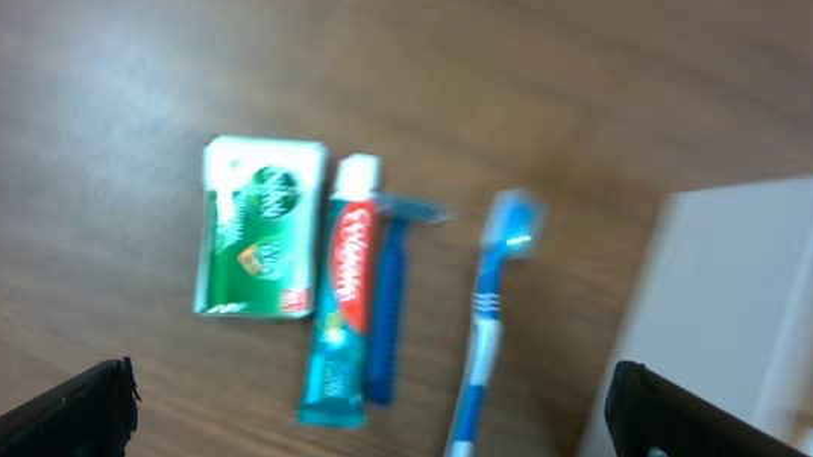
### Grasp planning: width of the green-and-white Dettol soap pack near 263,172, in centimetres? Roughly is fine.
Roughly 5 cm

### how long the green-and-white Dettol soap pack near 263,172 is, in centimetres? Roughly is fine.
Roughly 9 cm

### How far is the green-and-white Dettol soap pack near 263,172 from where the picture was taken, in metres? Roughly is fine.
Roughly 0.25 m

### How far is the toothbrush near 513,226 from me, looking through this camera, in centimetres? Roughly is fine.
Roughly 28 cm

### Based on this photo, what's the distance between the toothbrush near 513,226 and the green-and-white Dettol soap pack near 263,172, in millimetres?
Roughly 142 mm

